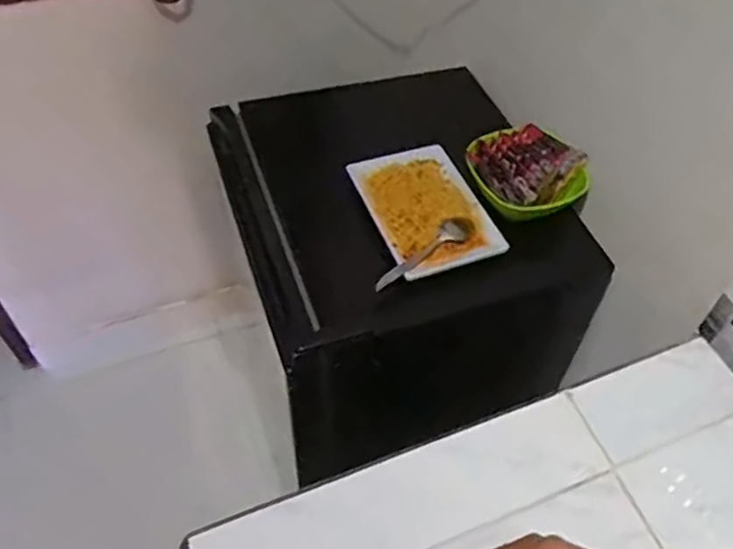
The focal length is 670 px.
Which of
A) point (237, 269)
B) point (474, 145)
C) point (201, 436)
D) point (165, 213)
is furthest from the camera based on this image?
point (201, 436)

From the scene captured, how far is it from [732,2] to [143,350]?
57.26 inches

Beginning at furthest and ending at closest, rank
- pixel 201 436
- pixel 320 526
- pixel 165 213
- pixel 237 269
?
pixel 201 436 → pixel 237 269 → pixel 165 213 → pixel 320 526

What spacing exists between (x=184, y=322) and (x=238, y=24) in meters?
0.79

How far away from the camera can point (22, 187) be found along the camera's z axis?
126.2 cm

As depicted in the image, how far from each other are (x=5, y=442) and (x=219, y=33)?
111.1 centimetres

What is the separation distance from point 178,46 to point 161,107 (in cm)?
17.0

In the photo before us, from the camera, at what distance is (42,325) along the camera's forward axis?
5.056 ft

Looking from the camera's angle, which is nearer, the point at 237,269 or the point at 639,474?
the point at 639,474

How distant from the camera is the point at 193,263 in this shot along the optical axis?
1.66m

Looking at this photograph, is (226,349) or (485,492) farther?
(226,349)

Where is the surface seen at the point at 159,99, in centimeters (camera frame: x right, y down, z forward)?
(-40.2, -34.3, 133.8)

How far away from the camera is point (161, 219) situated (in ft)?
5.09

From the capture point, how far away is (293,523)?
0.63 metres

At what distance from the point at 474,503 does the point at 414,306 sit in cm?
24.8

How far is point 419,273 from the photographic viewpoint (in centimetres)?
81.5

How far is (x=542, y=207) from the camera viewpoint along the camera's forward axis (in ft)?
2.81

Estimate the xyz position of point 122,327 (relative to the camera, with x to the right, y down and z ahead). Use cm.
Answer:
(-57.0, 12.3, 163.8)

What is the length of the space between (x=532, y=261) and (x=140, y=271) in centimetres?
103.8

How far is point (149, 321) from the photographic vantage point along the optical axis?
166.1 cm

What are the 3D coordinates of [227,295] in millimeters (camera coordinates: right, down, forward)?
(-351, 51, 1750)

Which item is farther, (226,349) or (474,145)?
(226,349)

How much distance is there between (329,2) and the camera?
4.045 ft
